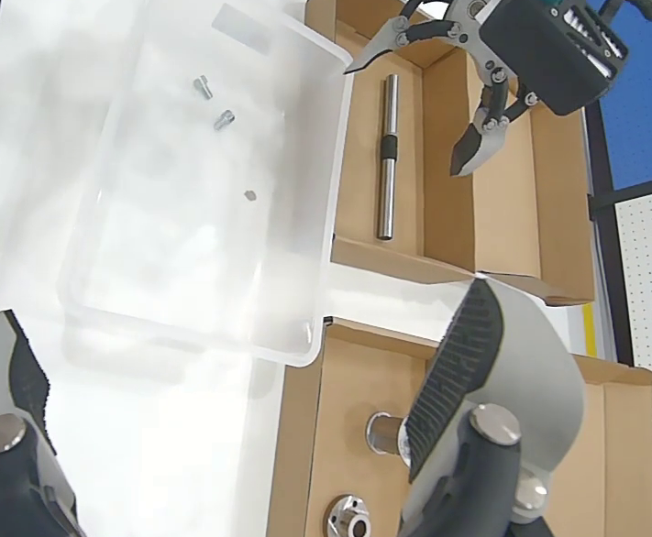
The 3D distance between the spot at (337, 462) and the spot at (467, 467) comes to 39.3 centimeters.
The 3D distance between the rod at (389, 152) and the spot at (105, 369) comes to 39.3 centimeters.
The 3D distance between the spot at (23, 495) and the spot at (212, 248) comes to 34.5 centimeters.
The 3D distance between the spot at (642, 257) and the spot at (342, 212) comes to 119.6 centimeters.
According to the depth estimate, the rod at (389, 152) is 53.8 centimeters from the camera.
